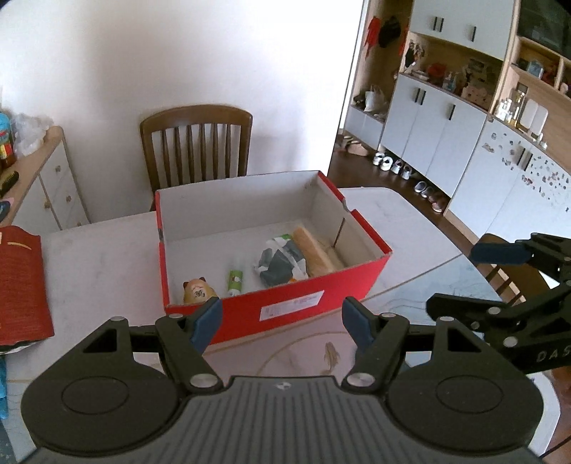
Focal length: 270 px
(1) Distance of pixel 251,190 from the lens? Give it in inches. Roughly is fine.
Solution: 17 inches
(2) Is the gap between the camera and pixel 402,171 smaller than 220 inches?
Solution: yes
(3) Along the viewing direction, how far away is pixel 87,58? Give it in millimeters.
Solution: 596 millimeters
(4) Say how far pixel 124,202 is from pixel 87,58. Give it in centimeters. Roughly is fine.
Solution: 67 centimeters
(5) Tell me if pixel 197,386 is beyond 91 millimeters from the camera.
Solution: no
